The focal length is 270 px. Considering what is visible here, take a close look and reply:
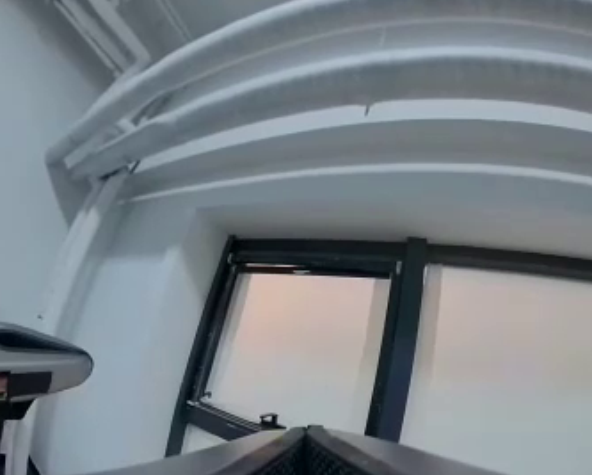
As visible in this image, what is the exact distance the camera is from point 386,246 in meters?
1.038

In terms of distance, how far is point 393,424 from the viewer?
2.208ft

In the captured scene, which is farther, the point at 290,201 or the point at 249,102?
the point at 290,201

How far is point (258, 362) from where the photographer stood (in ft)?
3.498

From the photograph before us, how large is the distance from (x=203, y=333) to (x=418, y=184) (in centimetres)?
107.9

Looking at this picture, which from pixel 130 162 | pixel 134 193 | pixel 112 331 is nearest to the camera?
pixel 112 331

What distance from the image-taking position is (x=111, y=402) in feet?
2.861

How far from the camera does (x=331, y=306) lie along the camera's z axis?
105.9cm

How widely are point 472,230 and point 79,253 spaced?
177.6 centimetres

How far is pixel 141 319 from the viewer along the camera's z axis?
1014mm

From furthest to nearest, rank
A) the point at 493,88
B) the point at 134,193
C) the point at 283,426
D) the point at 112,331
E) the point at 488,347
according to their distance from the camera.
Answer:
1. the point at 134,193
2. the point at 112,331
3. the point at 283,426
4. the point at 488,347
5. the point at 493,88

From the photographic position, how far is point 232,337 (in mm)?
1180

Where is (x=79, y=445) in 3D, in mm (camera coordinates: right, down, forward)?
(-1074, 922, 839)

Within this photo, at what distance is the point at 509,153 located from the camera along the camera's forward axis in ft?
2.451

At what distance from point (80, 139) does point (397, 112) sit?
145.2cm

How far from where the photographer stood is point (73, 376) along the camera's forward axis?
167 mm

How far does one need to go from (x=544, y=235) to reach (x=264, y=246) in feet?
3.787

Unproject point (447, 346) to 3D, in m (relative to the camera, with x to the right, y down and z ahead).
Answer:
(0.524, 0.357, 0.790)

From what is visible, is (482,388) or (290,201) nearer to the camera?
(482,388)

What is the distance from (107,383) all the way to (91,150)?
122.4 cm

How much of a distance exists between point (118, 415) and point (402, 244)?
1.351 m

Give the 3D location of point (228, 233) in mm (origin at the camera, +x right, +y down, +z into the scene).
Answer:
(-344, -23, 1366)

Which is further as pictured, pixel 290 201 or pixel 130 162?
pixel 130 162
